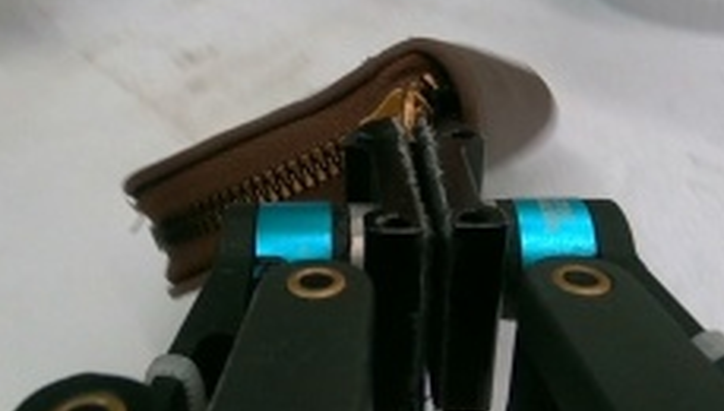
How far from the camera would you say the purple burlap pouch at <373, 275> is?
Not in view
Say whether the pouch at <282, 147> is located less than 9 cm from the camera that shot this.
No
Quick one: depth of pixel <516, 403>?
8.2 cm
